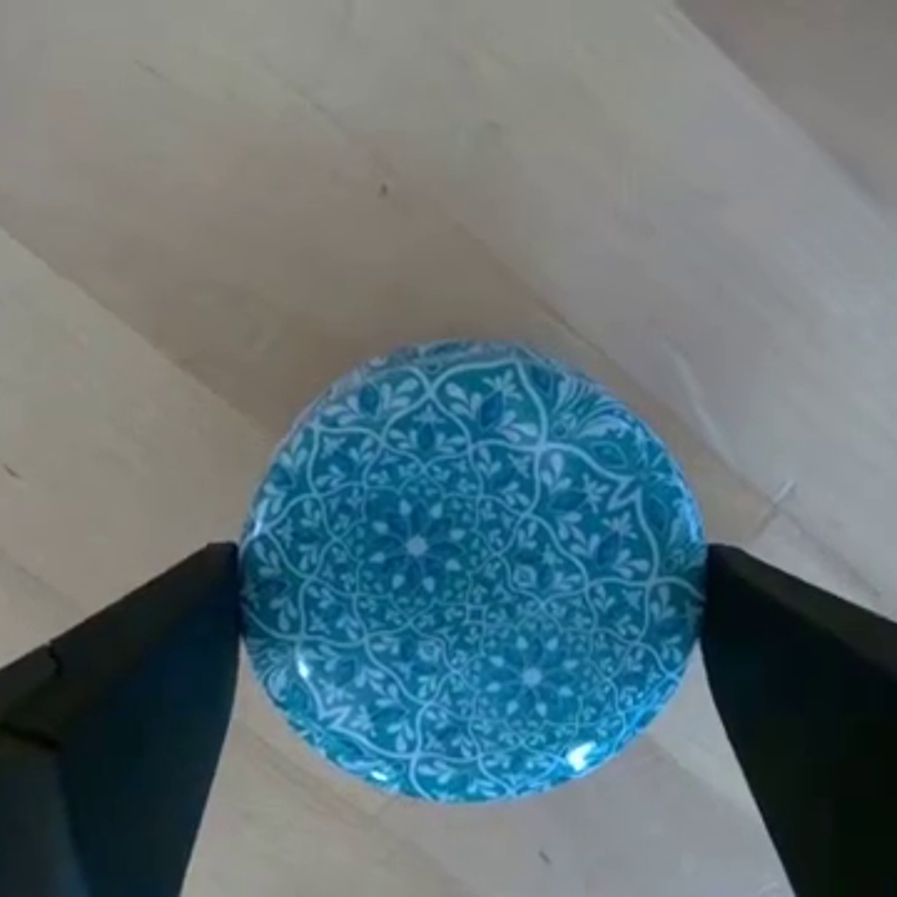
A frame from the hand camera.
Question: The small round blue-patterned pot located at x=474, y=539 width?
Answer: About 5.7 centimetres across.

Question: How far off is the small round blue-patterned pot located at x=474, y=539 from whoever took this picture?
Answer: Roughly 9.9 centimetres.

